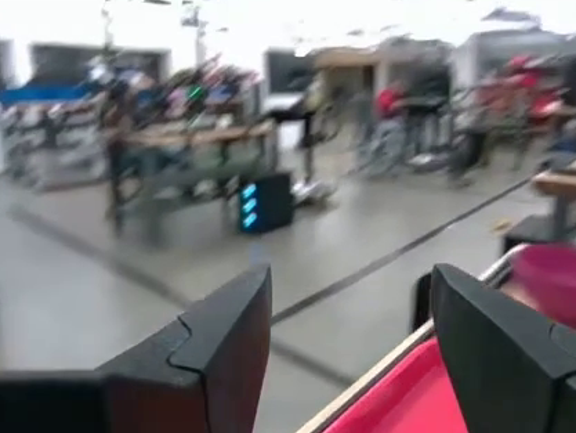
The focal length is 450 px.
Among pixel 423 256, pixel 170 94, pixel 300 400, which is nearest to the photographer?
pixel 300 400

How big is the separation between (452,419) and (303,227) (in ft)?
10.849

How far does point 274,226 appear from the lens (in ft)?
11.883

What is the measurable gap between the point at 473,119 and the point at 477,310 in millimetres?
5422

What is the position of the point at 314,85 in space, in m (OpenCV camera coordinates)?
(0.244, -1.197, 4.066)

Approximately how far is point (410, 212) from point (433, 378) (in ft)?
12.279

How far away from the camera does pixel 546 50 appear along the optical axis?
4615mm

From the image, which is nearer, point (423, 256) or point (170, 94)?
point (423, 256)

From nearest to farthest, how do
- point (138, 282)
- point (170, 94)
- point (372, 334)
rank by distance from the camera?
point (372, 334), point (138, 282), point (170, 94)

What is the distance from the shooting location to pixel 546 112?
4.682 m

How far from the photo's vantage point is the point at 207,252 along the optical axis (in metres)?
3.254

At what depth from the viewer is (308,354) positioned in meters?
1.987

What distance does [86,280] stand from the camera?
283.5 centimetres

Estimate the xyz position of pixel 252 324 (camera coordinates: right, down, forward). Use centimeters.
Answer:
(-0.7, 2.0, 8.5)

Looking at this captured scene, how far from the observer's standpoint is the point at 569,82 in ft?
15.065

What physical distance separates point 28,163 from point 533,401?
17.708 feet

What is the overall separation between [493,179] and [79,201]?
458.6 centimetres

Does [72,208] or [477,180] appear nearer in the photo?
[72,208]

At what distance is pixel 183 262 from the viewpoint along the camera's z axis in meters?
3.093

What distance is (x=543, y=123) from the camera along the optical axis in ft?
15.573

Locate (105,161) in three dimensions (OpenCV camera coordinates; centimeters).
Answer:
(-140.2, -42.7, 354.3)

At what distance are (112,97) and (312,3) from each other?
8.693ft

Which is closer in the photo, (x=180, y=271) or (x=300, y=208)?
(x=180, y=271)
